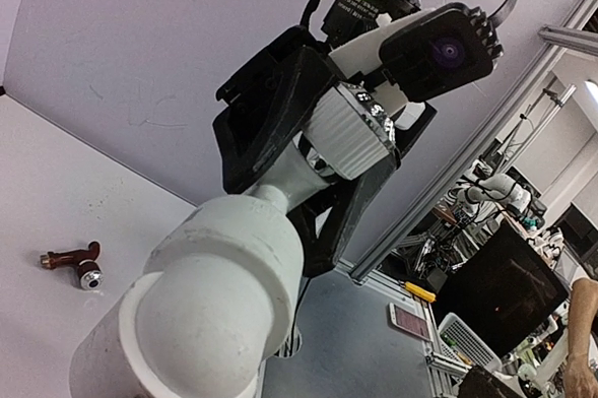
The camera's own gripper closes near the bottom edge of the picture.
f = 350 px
Laterally, the white elbow fitting lies away from the gripper tips by 2.9 centimeters to the left.
